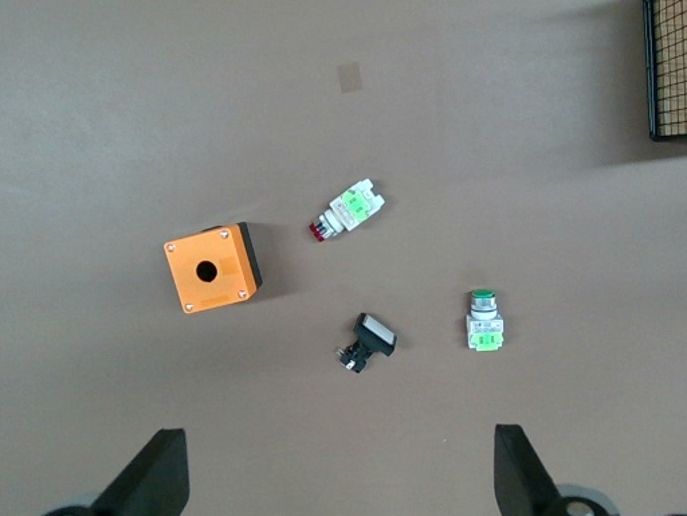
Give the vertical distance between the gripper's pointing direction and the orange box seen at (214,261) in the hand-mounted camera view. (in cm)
Up by 0.8 centimeters.

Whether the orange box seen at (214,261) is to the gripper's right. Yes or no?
No.

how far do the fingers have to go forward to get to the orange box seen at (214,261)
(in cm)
Around 36.4 centimeters.

